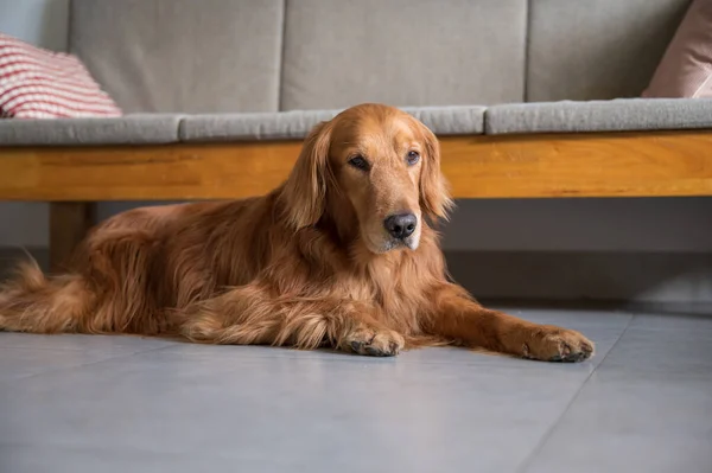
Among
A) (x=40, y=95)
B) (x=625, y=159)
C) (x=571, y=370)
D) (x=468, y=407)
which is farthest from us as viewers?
(x=40, y=95)

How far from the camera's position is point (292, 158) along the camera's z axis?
2.68 m

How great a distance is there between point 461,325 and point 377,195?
1.21 ft

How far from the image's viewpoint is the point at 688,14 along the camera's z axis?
3148 mm

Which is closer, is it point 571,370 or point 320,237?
point 571,370

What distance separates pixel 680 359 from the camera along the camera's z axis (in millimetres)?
1799

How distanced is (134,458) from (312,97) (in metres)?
2.81

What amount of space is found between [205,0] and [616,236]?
2.01 m

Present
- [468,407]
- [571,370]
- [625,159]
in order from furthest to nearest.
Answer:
[625,159]
[571,370]
[468,407]

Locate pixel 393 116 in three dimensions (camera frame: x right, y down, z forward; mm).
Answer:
(88, -281, 2070)

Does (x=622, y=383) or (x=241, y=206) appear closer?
(x=622, y=383)

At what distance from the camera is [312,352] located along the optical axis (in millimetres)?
1933

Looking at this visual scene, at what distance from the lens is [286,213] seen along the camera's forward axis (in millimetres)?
2164

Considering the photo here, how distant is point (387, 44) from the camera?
144 inches

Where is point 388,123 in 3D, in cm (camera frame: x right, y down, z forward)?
(8, -26, 204)

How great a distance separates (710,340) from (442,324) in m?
0.65

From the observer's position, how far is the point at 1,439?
3.72 ft

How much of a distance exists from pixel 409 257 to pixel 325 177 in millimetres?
287

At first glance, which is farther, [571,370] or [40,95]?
[40,95]

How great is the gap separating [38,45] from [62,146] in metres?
1.56

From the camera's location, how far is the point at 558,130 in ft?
8.21

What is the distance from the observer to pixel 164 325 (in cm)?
237

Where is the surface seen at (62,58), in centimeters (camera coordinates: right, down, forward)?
(-123, -75, 371)
